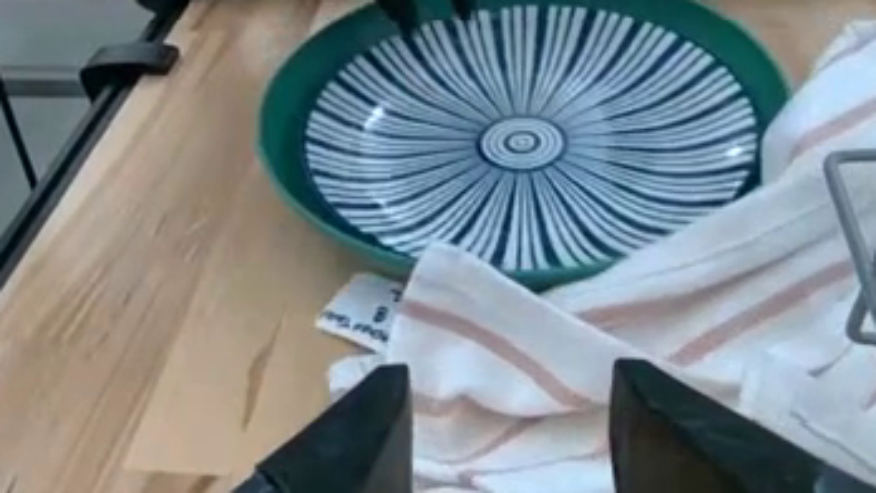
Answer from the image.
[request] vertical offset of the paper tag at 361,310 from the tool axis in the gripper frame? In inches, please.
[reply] 3.2 down
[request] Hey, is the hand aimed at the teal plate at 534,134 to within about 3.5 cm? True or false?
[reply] False
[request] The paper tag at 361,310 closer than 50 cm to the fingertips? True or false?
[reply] True
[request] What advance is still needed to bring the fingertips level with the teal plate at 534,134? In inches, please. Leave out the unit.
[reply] 11.7
